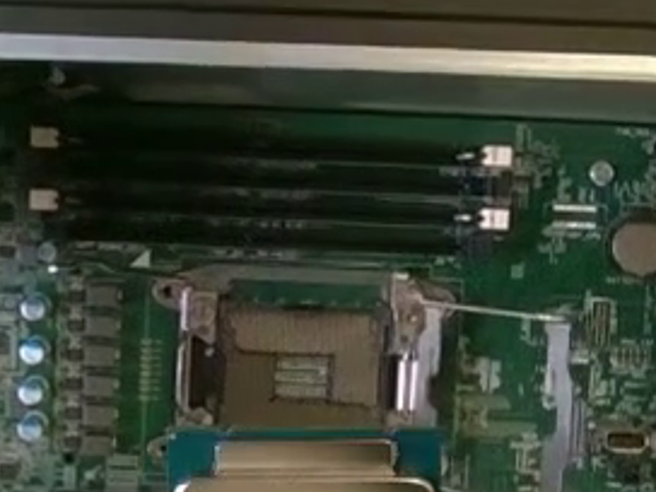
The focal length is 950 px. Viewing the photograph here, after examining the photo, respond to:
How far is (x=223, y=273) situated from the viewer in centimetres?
32.8

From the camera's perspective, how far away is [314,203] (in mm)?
330

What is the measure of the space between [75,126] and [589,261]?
0.183m

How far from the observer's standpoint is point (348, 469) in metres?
0.147

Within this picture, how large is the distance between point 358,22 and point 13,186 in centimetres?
18.3

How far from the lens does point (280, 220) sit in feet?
1.078

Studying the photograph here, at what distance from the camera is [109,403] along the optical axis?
0.324 m

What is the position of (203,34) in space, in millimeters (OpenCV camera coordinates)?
(-24, -40, 177)

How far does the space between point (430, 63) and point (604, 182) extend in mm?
176

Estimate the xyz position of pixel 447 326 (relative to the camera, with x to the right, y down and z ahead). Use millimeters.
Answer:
(40, 27, 328)

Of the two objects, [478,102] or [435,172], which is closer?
[478,102]

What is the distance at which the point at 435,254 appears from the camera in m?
0.335

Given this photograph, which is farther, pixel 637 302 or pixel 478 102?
pixel 637 302

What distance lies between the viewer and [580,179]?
340 millimetres

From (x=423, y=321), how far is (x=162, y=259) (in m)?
0.092

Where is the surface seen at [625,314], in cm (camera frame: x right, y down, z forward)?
(10.3, 2.4, 34.3)

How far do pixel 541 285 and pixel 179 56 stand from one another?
198 mm

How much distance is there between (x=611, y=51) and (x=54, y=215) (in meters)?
0.197

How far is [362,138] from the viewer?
332mm

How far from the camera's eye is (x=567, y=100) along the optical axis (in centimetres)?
29.5

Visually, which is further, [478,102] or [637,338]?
[637,338]
